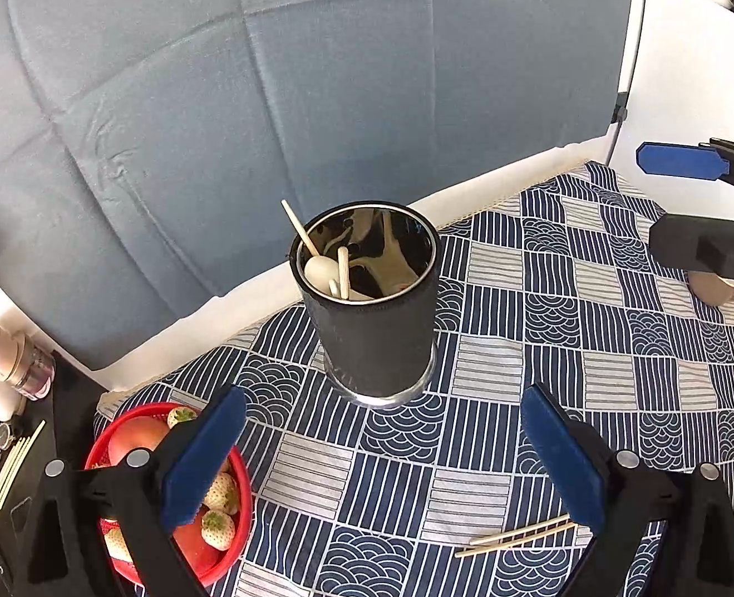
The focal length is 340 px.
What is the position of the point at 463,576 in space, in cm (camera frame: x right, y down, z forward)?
(8.0, 24.1, 21.5)

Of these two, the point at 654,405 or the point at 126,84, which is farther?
the point at 654,405

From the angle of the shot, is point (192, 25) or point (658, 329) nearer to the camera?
point (192, 25)

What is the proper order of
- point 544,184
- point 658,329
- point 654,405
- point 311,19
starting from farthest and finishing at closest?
point 544,184, point 658,329, point 654,405, point 311,19

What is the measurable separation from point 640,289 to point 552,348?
0.193 m

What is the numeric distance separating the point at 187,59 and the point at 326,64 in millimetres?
136

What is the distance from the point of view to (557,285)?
386 mm

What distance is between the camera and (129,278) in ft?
1.067

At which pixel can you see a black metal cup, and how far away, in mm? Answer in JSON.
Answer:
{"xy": [377, 318], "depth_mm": 214}

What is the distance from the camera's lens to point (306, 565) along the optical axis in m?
0.231

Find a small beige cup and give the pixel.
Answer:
[714, 290]

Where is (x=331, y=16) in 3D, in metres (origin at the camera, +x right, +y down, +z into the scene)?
(-0.037, -0.265, 0.242)

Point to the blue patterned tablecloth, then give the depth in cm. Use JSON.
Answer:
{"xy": [577, 318], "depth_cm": 35.8}

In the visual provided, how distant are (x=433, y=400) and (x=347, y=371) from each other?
0.098m

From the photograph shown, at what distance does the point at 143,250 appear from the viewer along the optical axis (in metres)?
0.315

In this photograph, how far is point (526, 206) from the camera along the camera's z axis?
0.478 metres

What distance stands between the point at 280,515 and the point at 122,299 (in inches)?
11.79

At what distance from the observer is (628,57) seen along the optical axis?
475 millimetres

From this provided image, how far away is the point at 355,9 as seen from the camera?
24.4 cm

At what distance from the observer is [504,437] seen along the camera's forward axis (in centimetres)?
29.1
